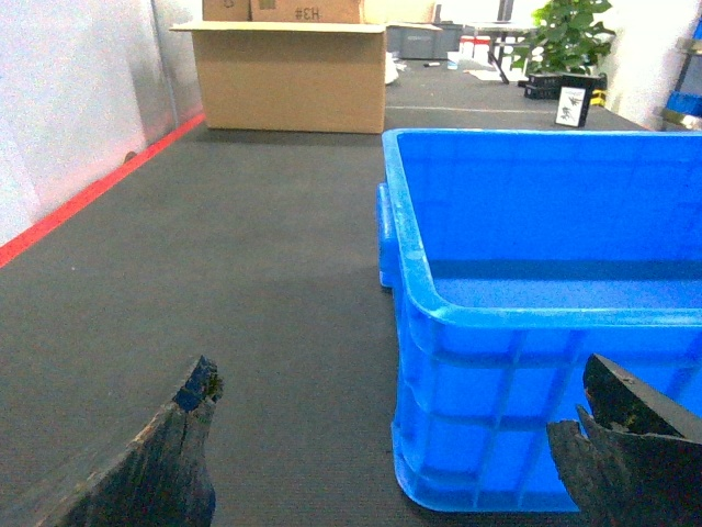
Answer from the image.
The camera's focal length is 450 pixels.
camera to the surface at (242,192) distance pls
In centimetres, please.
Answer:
78.2 centimetres
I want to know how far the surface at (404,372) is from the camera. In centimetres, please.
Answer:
28.4 centimetres
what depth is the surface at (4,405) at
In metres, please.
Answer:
0.369 metres
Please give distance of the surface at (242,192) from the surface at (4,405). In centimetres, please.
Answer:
49.3 centimetres
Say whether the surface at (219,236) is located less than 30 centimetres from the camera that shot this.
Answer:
nope
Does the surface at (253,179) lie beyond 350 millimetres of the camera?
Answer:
yep
